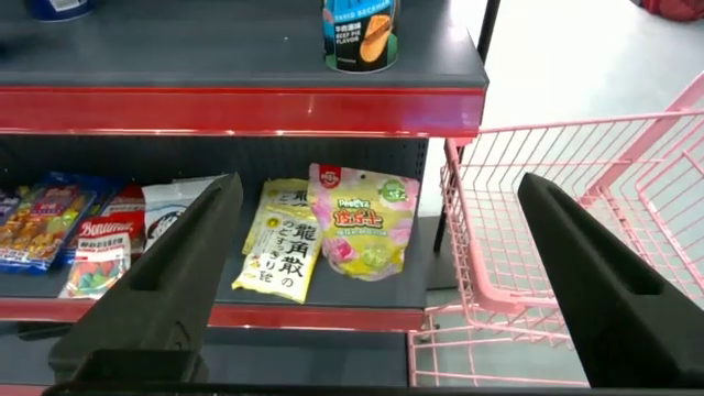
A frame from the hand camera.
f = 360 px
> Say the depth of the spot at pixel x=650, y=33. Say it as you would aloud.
two hundred forty-three centimetres
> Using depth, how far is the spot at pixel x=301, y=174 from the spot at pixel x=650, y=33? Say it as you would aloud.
two hundred ninety centimetres
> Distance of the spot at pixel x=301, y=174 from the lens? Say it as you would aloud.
seventy-eight centimetres
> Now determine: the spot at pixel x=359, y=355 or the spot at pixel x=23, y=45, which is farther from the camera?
the spot at pixel x=359, y=355
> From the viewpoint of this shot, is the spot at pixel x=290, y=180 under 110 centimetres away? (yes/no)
yes
